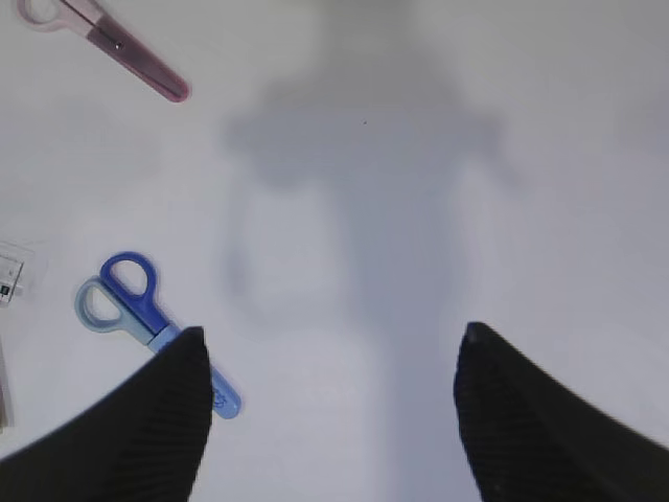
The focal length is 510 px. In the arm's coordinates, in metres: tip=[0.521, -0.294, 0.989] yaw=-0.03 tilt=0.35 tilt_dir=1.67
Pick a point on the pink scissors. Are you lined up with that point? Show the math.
Pink scissors: pixel (82, 16)
Going straight down, the gripper lands at: (340, 247)
Gap right in the picture ~ -0.159 m
Gap up in the picture ~ 0.142 m
Picture right, in the arm's axes = (cos(yaw), sin(yaw)) = (cos(-0.03), sin(-0.03)) = (1.000, -0.030)
Picture up, in the arm's axes = (-sin(yaw), cos(yaw)) = (0.030, 1.000)
Move = gap right * picture right + gap up * picture up = -0.159 * (1.000, -0.030) + 0.142 * (0.030, 1.000) = (-0.155, 0.147) m
Goal = tip + move = (0.521, -0.294) + (-0.155, 0.147) = (0.366, -0.147) m
Length of the move = sqrt((-0.155)**2 + 0.147**2) = 0.214 m
Lined up (within 0.02 m)? 0.214 >= 0.02, so no
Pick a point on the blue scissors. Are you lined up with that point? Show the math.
Blue scissors: pixel (142, 319)
Going straight down, the gripper lands at: (340, 247)
Gap right in the picture ~ -0.121 m
Gap up in the picture ~ -0.043 m
Picture right, in the arm's axes = (cos(yaw), sin(yaw)) = (cos(-0.03), sin(-0.03)) = (1.000, -0.030)
Picture up, in the arm's axes = (-sin(yaw), cos(yaw)) = (0.030, 1.000)
Move = gap right * picture right + gap up * picture up = -0.121 * (1.000, -0.030) + (-0.043) * (0.030, 1.000) = (-0.122, -0.039) m
Goal = tip + move = (0.521, -0.294) + (-0.122, -0.039) = (0.399, -0.333) m
Length of the move = sqrt((-0.122)**2 + (-0.039)**2) = 0.128 m
Lined up (within 0.02 m)? 0.128 >= 0.02, so no
